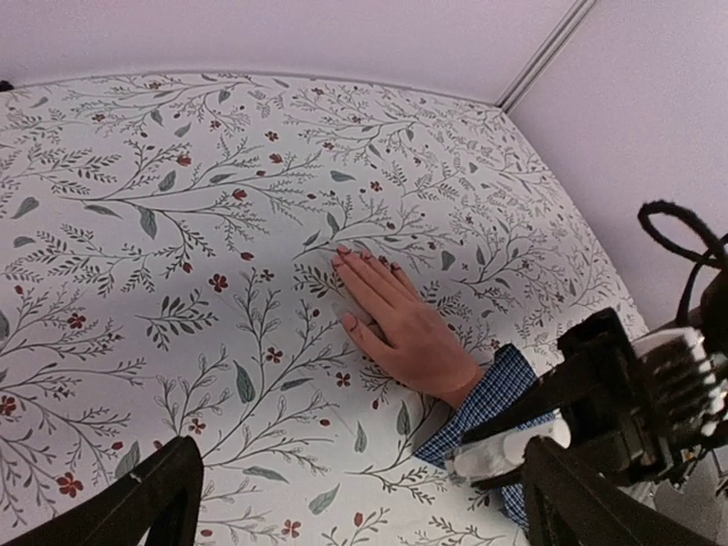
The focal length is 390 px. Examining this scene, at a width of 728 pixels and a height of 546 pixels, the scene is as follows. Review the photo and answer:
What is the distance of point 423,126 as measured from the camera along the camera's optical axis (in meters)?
0.603

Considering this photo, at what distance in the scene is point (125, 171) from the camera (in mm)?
334

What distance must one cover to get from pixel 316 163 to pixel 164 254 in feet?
0.707

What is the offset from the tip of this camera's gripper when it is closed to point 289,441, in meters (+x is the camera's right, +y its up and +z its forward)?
(-0.055, -0.082, 0.181)

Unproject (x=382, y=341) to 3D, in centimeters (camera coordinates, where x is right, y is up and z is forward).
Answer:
(2.0, -6.8, 35.3)

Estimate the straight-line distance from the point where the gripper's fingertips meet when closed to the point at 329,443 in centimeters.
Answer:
21.4

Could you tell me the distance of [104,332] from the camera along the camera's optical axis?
0.254m

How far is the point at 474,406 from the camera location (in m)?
0.308

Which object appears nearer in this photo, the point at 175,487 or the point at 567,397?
the point at 175,487

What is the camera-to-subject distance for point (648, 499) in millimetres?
385

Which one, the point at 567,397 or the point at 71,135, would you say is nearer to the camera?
the point at 567,397

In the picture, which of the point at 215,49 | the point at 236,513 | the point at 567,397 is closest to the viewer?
the point at 567,397

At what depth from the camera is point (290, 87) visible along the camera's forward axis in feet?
1.691

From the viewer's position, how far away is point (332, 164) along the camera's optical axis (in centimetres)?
46.0

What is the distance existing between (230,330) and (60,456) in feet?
0.563

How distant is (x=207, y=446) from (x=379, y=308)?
187mm

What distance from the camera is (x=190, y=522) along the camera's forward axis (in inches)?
3.09

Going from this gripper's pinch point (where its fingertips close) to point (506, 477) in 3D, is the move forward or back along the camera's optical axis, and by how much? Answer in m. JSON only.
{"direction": "forward", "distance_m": 0.090}

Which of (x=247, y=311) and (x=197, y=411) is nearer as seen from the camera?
(x=197, y=411)

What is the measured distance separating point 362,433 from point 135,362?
0.190 m

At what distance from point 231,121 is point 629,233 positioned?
0.762 m

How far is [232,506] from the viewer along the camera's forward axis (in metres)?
0.231

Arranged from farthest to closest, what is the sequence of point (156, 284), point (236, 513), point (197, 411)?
point (156, 284) > point (197, 411) > point (236, 513)

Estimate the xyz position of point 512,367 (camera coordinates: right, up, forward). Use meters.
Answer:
(0.143, -0.095, 0.339)

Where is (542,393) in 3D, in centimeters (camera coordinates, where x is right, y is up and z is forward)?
(9.2, -6.4, 17.5)

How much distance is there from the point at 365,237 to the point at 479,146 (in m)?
0.364

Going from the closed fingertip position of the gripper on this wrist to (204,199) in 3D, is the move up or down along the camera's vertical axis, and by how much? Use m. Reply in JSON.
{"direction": "up", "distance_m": 0.119}
